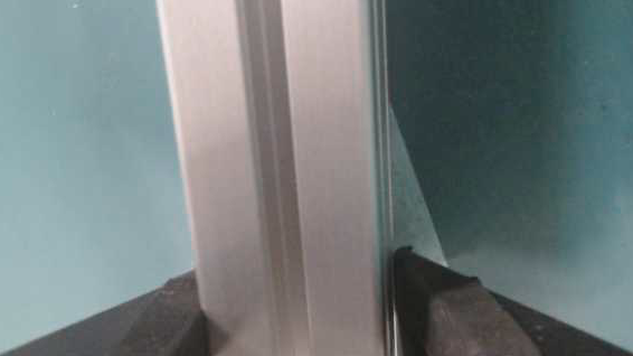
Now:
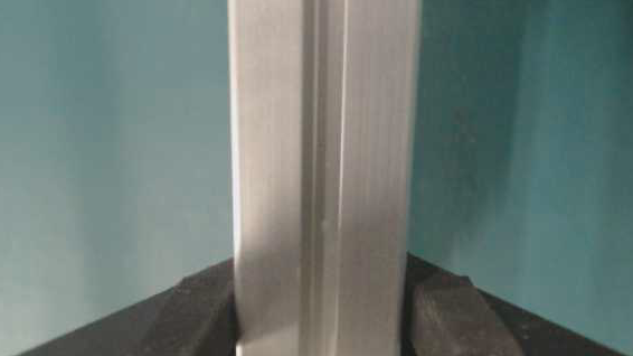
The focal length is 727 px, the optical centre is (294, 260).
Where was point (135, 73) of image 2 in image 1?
[152, 171]
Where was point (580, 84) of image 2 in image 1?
out of view
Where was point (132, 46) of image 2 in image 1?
[136, 138]
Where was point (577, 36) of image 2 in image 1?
out of view
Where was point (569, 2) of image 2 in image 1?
out of view
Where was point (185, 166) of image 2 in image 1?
hidden
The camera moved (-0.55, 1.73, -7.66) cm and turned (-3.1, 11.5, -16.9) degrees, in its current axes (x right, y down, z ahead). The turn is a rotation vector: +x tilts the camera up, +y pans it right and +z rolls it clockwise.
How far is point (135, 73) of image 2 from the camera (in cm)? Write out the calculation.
Same point in image 1: (152, 171)
Lens distortion: small
Corrected for the turn = (152, 171) rotated by (3.1, -11.5, 16.9) degrees = (33, 62)
Shift in x = 33 - 135 = -102 px
Pixels from centre = 33 - 294 = -261 px
Depth = (focal length * move right - pixels from centre * move ahead) / shift = (727 * (-0.55) - (-261) * (-7.66)) / (-102) = (-399.85 - 1999.26) / (-102) = -2399.11 / (-102) = 23.5 cm
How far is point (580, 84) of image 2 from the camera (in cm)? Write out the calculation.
Same point in image 1: out of view, so can't triangulate
Depth ~ 22.4 cm
